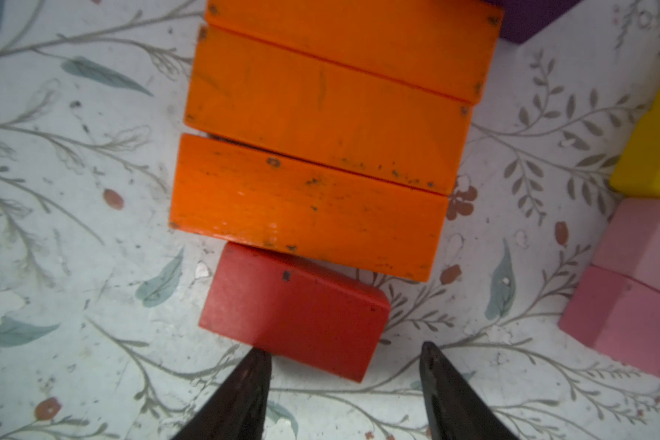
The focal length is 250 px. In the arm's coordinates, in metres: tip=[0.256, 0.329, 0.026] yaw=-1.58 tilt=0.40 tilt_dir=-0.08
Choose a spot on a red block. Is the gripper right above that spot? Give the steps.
Red block: at (295, 310)
Going straight down, the gripper lands at: (347, 357)
Offset right in the image ≈ -0.018 m
Offset up in the image ≈ 0.021 m
Image right, in the arm's axes = (cos(yaw), sin(yaw)) = (cos(-1.58), sin(-1.58)) = (-0.009, -1.000)
Image up, in the arm's axes = (-sin(yaw), cos(yaw)) = (1.000, -0.009)
Move = offset right · image right + offset up · image up = -0.018 · (-0.009, -1.000) + 0.021 · (1.000, -0.009) = (0.021, 0.018) m
New position = tip + move = (0.256, 0.329) + (0.021, 0.018) = (0.277, 0.347) m
Distance to move = √(0.021² + 0.018²) = 0.028 m
Lined up (within 0.02 m)? 0.028 ≥ 0.02, so no
